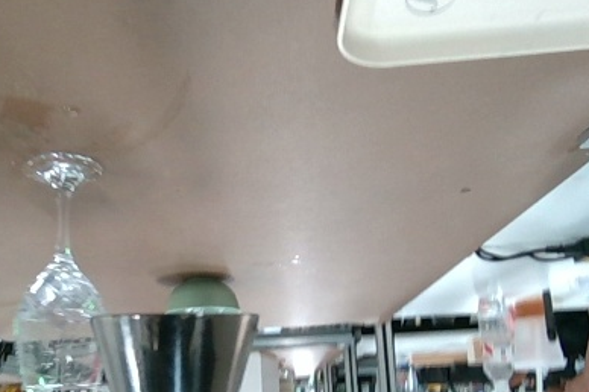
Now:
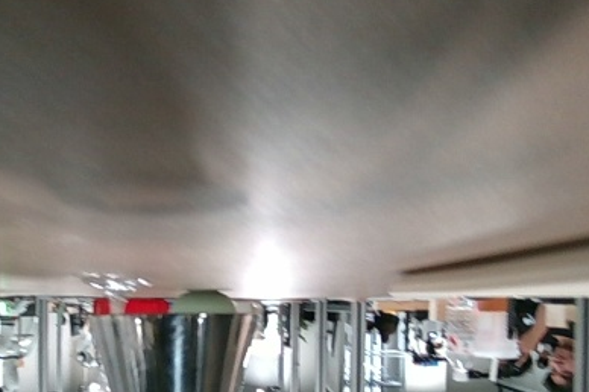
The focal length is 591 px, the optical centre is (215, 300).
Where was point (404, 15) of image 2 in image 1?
out of view
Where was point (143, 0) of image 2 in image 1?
out of view
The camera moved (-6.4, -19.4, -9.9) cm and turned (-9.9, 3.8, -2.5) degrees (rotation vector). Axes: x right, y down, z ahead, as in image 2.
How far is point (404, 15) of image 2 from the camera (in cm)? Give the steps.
Match in image 1: out of view, so can't triangulate
Estimated depth ≈ 4.8 cm
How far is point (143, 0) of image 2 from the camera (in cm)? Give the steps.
Match in image 1: out of view, so can't triangulate
Estimated depth ≈ 4.6 cm
